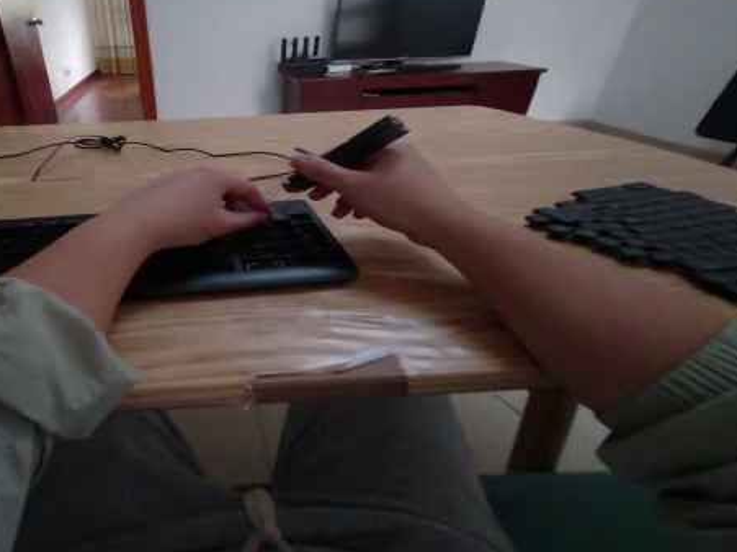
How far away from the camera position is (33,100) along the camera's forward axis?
2.347 m

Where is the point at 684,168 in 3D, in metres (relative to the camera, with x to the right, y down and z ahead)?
(0.349, -0.174, 0.733)

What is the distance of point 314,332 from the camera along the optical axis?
1.087ft

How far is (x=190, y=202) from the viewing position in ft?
1.041

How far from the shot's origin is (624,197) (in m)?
0.567

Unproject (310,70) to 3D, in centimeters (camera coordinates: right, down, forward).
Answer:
(-25.3, -130.7, 235.4)

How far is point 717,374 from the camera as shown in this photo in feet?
0.935

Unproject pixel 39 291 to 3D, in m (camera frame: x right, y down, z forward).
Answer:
(-0.154, 0.013, 0.212)

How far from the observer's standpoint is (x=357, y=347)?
0.324 m

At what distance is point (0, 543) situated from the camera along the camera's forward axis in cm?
18.2

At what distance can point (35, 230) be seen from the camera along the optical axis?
36.2 cm

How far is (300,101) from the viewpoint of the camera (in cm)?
239.9
